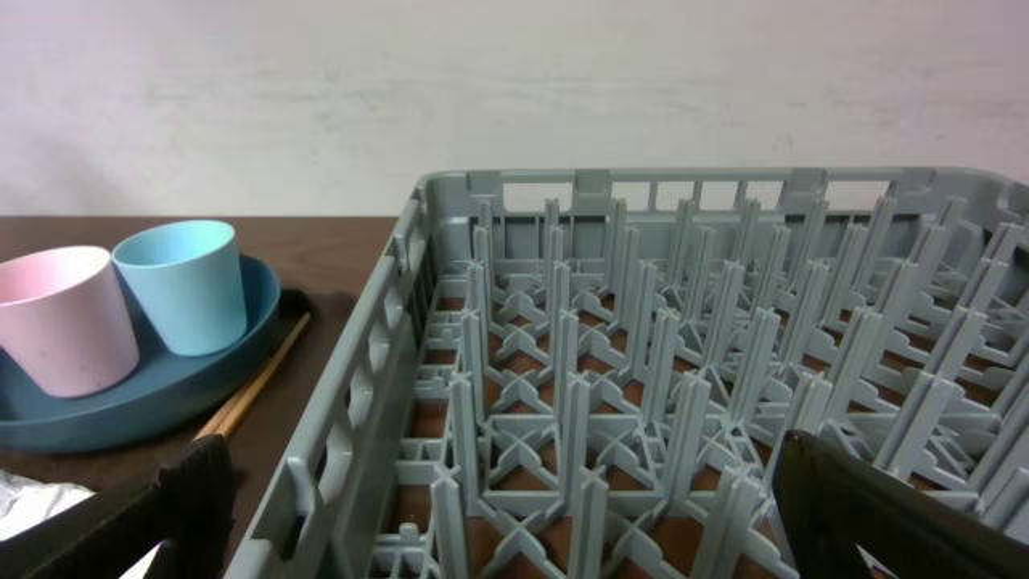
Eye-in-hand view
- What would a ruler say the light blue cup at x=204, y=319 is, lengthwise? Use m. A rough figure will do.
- 0.10 meters
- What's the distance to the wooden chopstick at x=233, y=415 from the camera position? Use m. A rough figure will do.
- 0.33 meters
